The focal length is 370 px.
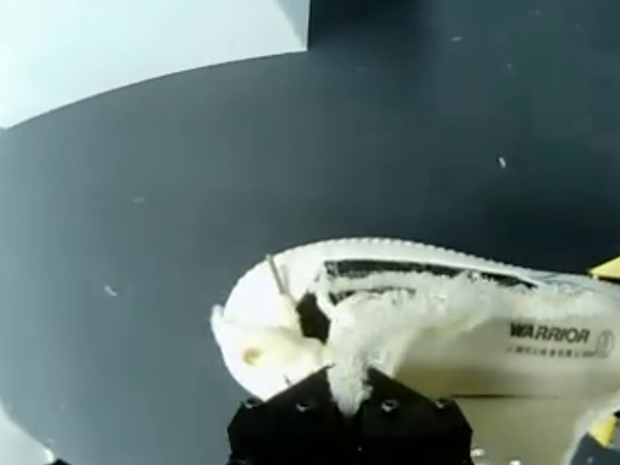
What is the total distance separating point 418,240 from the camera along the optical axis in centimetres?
21.4

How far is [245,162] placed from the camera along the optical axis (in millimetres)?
241

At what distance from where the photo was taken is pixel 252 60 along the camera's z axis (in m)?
0.243

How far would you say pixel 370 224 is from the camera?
220 mm

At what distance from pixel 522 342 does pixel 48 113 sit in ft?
1.435

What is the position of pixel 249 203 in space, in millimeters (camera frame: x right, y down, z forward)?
(-39, -19, 239)

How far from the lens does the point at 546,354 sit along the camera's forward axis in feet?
0.537

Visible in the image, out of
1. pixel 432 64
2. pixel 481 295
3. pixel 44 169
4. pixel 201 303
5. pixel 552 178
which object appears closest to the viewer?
pixel 481 295

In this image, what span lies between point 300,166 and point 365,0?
0.131 meters

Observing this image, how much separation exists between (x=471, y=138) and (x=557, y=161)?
6.0 cm

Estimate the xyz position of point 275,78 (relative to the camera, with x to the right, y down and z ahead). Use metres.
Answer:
(-0.025, -0.105, 0.239)

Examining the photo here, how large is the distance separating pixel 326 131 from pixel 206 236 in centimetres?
10.5

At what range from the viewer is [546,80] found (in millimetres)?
196

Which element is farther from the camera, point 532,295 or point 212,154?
point 212,154

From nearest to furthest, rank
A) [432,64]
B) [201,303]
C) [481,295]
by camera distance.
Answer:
[481,295] → [432,64] → [201,303]

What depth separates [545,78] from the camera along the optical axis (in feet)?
0.644

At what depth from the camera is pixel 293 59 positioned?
9.30 inches

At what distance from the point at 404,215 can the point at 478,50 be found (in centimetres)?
12.4

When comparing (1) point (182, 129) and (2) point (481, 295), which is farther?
(1) point (182, 129)

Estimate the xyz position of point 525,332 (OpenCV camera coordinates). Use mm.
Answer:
(110, 52, 163)

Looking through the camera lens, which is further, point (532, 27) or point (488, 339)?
point (532, 27)

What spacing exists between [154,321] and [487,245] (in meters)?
0.234

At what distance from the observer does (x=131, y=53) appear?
21.3cm
